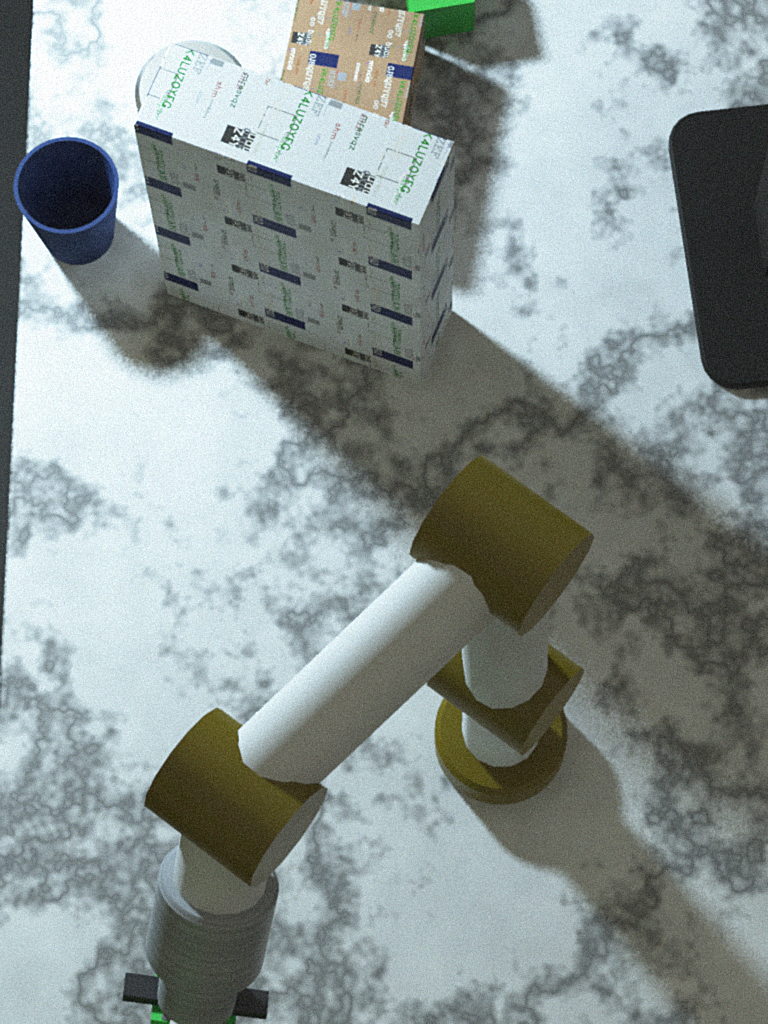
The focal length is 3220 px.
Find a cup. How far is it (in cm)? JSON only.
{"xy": [69, 197], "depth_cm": 238.0}
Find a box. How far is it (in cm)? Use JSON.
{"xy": [299, 212], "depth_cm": 212.2}
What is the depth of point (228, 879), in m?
1.82
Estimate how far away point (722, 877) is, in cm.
222.3
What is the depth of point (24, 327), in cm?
235.9
